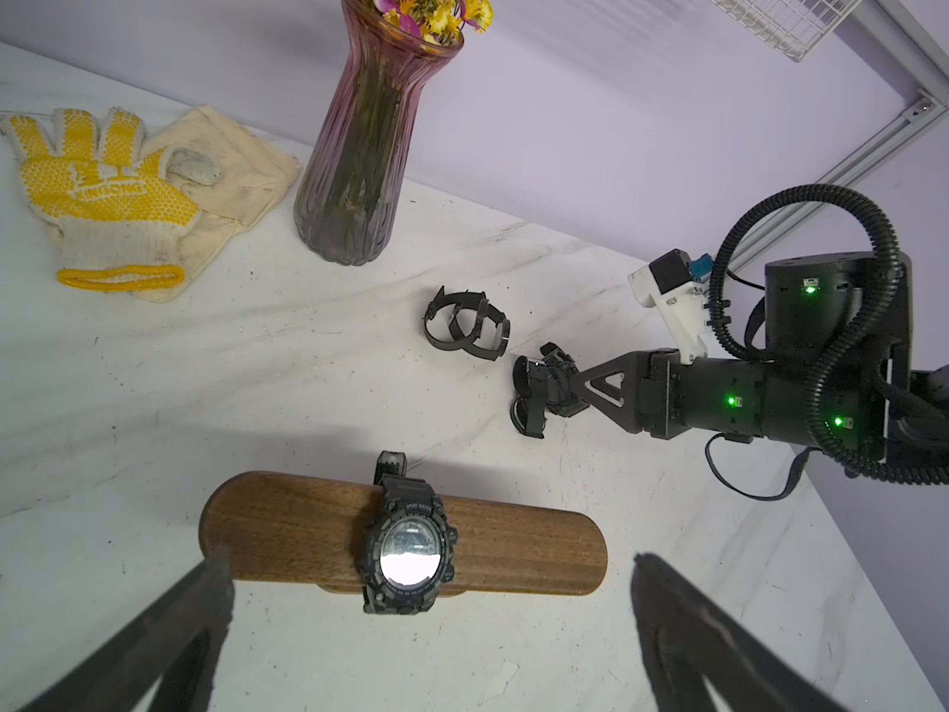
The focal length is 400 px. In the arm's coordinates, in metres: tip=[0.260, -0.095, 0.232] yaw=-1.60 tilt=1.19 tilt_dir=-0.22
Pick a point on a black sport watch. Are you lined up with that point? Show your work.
Black sport watch: pixel (408, 544)
Going straight down, the gripper lands at: (289, 650)
Offset right in the picture ≈ 0.036 m
Offset up in the picture ≈ 0.038 m
Picture right, in the arm's axes = (cos(yaw), sin(yaw)) = (cos(-1.60), sin(-1.60)) = (-0.029, -1.000)
Picture up, in the arm's axes = (-sin(yaw), cos(yaw)) = (1.000, -0.029)
Move = offset right * picture right + offset up * picture up = 0.036 * (-0.029, -1.000) + 0.038 * (1.000, -0.029) = (0.037, -0.037) m
New position = tip + move = (0.260, -0.095) + (0.037, -0.037) = (0.297, -0.132) m
Distance to move = sqrt(0.037^2 + (-0.037)^2) = 0.052 m
Lined up (within 0.02 m)? 0.052 >= 0.02, so no
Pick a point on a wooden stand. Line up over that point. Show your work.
Wooden stand: pixel (289, 523)
Going straight down, the gripper lands at: (289, 650)
Offset right in the picture ≈ -0.024 m
Offset up in the picture ≈ 0.044 m
Picture right, in the arm's axes = (cos(yaw), sin(yaw)) = (cos(-1.60), sin(-1.60)) = (-0.029, -1.000)
Picture up, in the arm's axes = (-sin(yaw), cos(yaw)) = (1.000, -0.029)
Move = offset right * picture right + offset up * picture up = -0.024 * (-0.029, -1.000) + 0.044 * (1.000, -0.029) = (0.045, 0.023) m
New position = tip + move = (0.260, -0.095) + (0.045, 0.023) = (0.305, -0.072) m
Distance to move = sqrt(0.045^2 + 0.023^2) = 0.051 m
Lined up before moving (within 0.02 m)? 0.051 >= 0.02, so no
